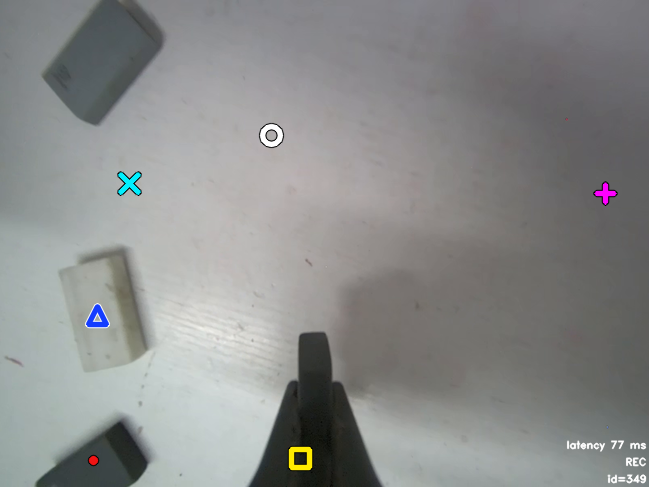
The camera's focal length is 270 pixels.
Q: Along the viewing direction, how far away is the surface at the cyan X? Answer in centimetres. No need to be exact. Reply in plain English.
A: Roughly 12 cm.
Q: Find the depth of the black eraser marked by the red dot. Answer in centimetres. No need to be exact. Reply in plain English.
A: Roughly 12 cm from the viewpoint.
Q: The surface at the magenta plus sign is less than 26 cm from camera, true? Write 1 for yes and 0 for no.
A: 1
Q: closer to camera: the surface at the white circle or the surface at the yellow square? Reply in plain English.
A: The surface at the yellow square is nearer the lens.
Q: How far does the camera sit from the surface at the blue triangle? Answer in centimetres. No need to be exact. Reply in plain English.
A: 11 cm, roughly.
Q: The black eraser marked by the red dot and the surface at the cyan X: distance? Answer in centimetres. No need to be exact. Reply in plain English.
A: I'd say 12 cm.
